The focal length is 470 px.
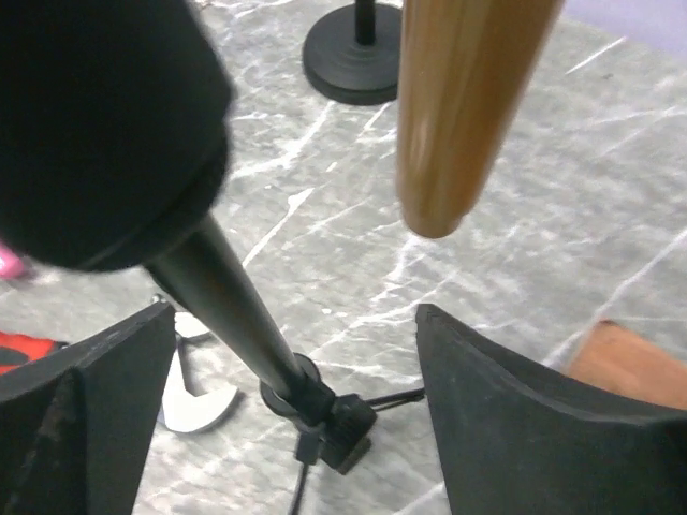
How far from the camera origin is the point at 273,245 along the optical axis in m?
0.338

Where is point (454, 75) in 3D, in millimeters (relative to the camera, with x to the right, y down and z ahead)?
(24, -40, 105)

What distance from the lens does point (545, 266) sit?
324 mm

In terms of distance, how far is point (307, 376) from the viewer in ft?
0.450

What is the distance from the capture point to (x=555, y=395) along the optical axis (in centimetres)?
7.9

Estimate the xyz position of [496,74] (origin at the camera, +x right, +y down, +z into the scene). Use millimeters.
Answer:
(33, -40, 104)

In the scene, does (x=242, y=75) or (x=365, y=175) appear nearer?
(x=365, y=175)

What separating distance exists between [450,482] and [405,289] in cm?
20.6

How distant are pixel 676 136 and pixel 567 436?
15.32 inches

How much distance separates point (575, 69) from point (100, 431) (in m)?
0.432

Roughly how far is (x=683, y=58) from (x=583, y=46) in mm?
76

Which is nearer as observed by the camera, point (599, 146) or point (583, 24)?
point (599, 146)

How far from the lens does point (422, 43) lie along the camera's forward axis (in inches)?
4.06

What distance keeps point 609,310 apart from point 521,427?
27.2cm

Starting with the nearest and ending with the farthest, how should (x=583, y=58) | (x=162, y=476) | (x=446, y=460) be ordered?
(x=446, y=460) < (x=162, y=476) < (x=583, y=58)

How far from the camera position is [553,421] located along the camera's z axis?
6.7 cm

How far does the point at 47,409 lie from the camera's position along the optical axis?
0.077m

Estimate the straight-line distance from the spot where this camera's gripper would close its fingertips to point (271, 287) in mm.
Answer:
179

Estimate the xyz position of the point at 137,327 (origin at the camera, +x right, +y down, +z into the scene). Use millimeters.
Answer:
(-53, 18, 117)

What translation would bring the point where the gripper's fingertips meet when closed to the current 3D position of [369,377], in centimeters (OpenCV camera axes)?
(3.2, 5.8, 14.8)

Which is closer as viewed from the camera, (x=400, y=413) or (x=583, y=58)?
(x=400, y=413)

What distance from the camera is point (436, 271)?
32.5cm

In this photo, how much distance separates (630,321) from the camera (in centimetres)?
30.6

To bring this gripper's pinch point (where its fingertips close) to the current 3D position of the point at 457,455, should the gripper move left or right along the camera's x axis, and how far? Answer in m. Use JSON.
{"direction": "right", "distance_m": 0.043}

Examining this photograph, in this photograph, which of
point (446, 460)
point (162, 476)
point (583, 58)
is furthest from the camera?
point (583, 58)

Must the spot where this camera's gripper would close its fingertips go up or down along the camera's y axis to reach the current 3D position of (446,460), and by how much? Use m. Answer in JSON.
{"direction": "down", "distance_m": 0.033}

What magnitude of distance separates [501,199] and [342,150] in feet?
0.411
